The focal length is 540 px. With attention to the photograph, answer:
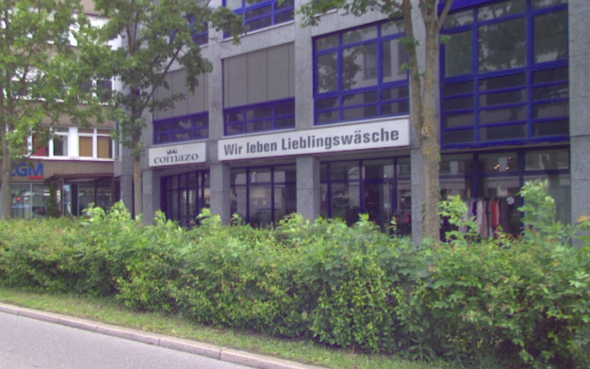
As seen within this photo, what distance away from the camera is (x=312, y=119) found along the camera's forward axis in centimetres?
1737

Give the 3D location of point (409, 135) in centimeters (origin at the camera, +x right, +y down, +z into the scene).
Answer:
(310, -128, 1560)

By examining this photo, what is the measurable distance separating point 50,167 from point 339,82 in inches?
742

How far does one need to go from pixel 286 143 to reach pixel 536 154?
722cm

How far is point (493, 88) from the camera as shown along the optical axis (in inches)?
599

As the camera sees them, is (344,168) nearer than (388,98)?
No

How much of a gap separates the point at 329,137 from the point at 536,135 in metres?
5.41

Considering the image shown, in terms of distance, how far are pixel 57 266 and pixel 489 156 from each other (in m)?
13.4

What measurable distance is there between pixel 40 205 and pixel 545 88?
26505 millimetres

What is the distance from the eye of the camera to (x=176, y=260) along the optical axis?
272 inches

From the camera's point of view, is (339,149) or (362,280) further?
(339,149)

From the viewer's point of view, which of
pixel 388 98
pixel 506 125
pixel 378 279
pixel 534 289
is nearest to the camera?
pixel 534 289

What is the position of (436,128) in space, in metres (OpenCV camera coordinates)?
(2.70, -1.04, 11.12)

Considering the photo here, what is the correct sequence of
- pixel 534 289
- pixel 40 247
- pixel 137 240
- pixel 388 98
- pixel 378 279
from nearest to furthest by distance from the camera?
pixel 534 289
pixel 378 279
pixel 137 240
pixel 40 247
pixel 388 98

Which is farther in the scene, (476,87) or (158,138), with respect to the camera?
(158,138)

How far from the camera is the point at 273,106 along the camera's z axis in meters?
18.3

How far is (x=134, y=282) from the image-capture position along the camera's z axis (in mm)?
7093

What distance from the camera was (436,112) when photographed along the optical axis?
1129 cm

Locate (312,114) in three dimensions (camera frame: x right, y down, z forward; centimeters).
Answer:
(52, -213, 1744)

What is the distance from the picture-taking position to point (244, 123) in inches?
748

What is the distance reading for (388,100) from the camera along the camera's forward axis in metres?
16.2

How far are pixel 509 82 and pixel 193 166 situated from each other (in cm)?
1076

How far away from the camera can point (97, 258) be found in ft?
26.2
